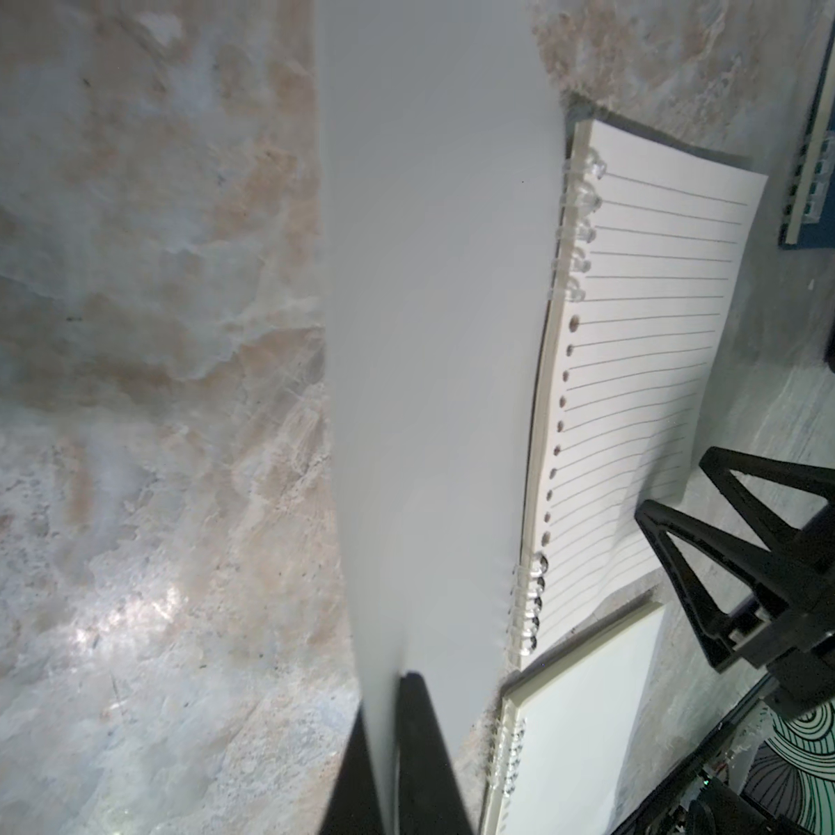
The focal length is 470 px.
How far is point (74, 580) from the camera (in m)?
0.117
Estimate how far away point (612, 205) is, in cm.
17.9
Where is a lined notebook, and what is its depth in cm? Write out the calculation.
Position in the image: (660, 210)
Edge pixels: (540, 652), (671, 148)
Size in pixels = √((671 - 540)² + (652 - 148)²) = 521 px
Actual size ≈ 23.2 cm
Distance from the camera = focal length × actual size / size in pixels = 470 × 23.2 / 521 = 20.9 cm
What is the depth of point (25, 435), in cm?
10.3
